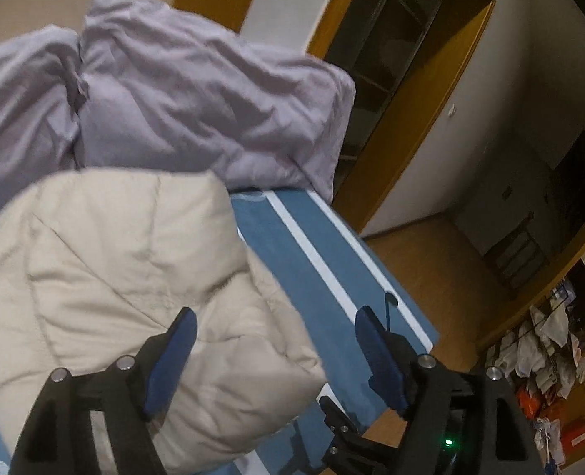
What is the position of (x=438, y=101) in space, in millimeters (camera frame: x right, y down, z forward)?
(832, -766, 1117)

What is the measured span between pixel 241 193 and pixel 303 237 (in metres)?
0.162

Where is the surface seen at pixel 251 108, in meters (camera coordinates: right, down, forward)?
(-0.073, -0.243, 0.432)

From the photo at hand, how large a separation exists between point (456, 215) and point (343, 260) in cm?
456.9

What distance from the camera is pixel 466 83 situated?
1081 mm

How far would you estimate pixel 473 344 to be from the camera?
1.804 meters

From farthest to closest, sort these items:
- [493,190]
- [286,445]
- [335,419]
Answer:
[493,190]
[286,445]
[335,419]

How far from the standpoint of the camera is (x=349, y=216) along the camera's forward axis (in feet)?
5.857

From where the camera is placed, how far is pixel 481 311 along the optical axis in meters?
2.269

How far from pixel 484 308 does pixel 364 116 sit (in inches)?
102.98

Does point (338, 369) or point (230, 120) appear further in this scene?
point (230, 120)

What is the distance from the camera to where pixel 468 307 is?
7.137 ft

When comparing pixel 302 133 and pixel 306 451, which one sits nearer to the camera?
pixel 306 451

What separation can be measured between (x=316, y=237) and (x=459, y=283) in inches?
106.16

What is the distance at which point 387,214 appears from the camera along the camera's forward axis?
188.0cm

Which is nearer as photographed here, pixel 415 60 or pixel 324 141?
pixel 324 141

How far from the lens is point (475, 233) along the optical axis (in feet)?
12.382

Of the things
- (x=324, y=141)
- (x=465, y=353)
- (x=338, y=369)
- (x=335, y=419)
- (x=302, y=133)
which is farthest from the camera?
(x=465, y=353)

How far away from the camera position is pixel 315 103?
0.516 metres

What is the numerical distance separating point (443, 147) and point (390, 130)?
0.555m

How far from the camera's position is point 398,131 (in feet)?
4.485

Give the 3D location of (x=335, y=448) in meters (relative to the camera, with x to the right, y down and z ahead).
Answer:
(0.038, 0.169, 0.153)

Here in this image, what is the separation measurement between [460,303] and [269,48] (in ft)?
8.810
